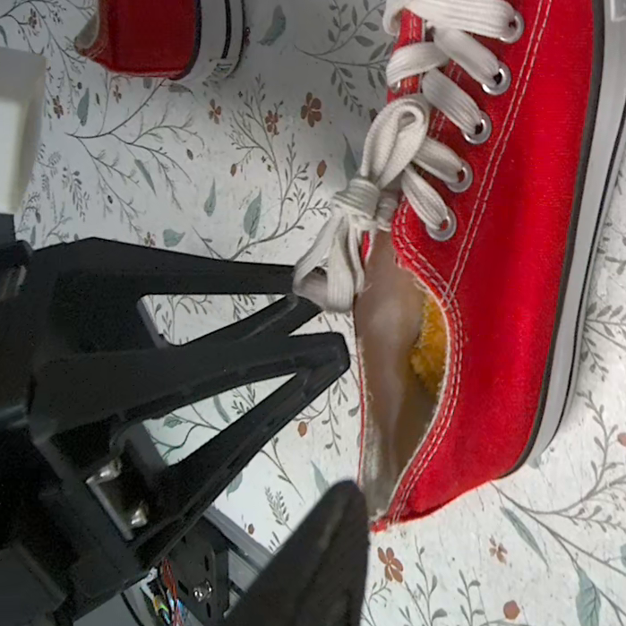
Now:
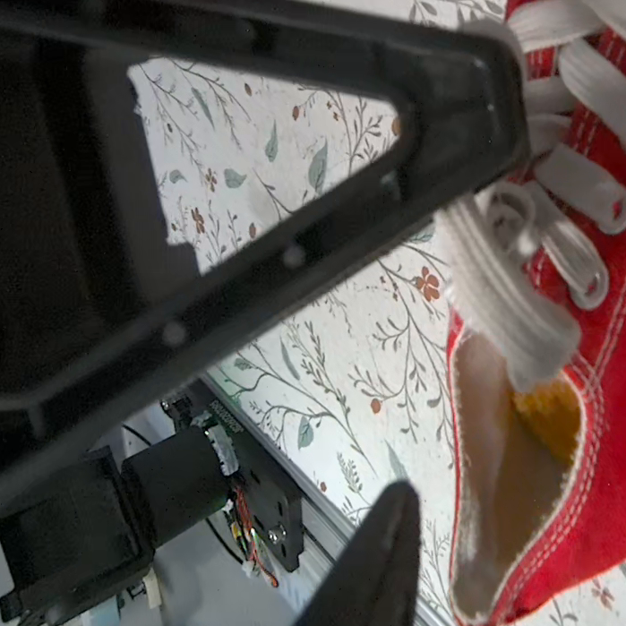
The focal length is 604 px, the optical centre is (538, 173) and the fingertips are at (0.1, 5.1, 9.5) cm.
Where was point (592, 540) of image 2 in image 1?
[466, 444]
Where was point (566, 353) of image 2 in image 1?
[426, 272]
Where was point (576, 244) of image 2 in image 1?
[429, 197]
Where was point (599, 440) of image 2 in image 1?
[462, 350]
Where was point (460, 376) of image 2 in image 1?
[363, 333]
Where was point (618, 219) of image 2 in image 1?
[461, 182]
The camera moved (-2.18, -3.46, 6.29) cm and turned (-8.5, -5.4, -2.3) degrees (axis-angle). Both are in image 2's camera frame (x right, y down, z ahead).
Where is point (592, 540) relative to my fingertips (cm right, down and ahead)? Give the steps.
Same point in image 1: (466, 444)
Lens distortion: small
Without the rotation = (466, 444) rotated by (8.5, 5.4, 2.3) degrees = (517, 339)
Parallax in y = 339 - 540 = -201 px
Pixels from centre = 339 - 173 = 166 px
Depth = (focal length * move down - pixels from centre * move ahead) / parallax = (604 * (-3.46) - 166 * 6.29) / (-201) = (-2089.84 - 1044.14) / (-201) = -3133.98 / (-201) = 15.6 cm
Right of the camera ~ 1.4 cm
Down from the camera ~ 8.9 cm
From the fingertips = (right, down, depth) - fingertips = (1.4, 8.9, 15.6) - (0.1, 5.1, 9.5) = (1.3, 3.8, 6.1) cm
Is that point where the fingertips would close? no
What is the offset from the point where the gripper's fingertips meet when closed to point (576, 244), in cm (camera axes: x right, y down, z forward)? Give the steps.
Same point in image 1: (429, 197)
Lens distortion: small
Without the rotation = (429, 197) rotated by (8.5, 5.4, 2.3) degrees = (488, 104)
Parallax in y = 104 - 244 = -140 px
Pixels from centre = 104 - 173 = -69 px
Depth = (focal length * move down - pixels from centre * move ahead) / parallax = (604 * (-3.46) - (-69) * 6.29) / (-140) = (-2089.84 - (-434.01)) / (-140) = -1655.83 / (-140) = 11.8 cm
Right of the camera = (x - centre x) * depth / focal length = (576 - 538) * 11.8 / 604 = 0.7 cm
Down from the camera = (y - centre y) * depth / focal length = (244 - 173) * 11.8 / 604 = 1.4 cm
From the fingertips = (right, down, depth) - fingertips = (0.7, 1.4, 11.8) - (0.1, 5.1, 9.5) = (0.6, -3.7, 2.3) cm
Is that point where the fingertips would close? no
